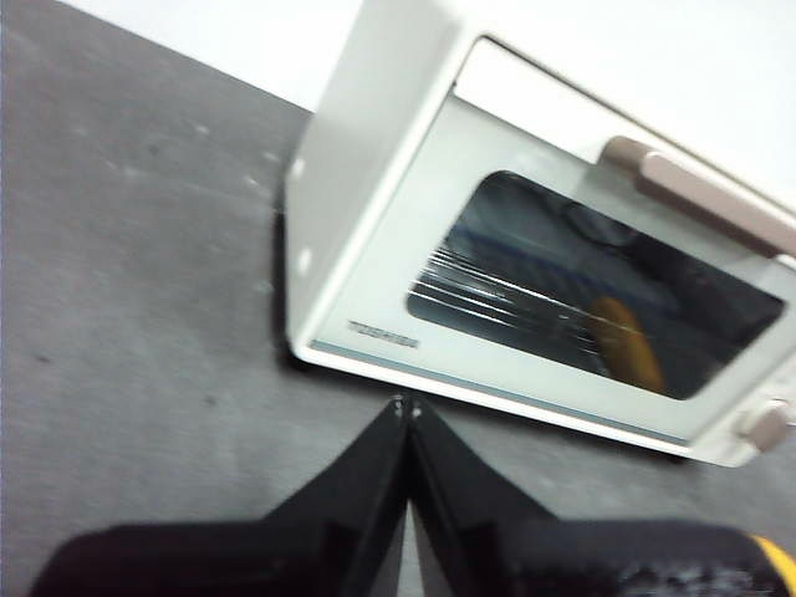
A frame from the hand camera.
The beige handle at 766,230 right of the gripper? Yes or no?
Yes

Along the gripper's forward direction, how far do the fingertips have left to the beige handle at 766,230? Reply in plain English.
The fingertips would draw level with the beige handle at 766,230 after a forward move of 0.153 metres.

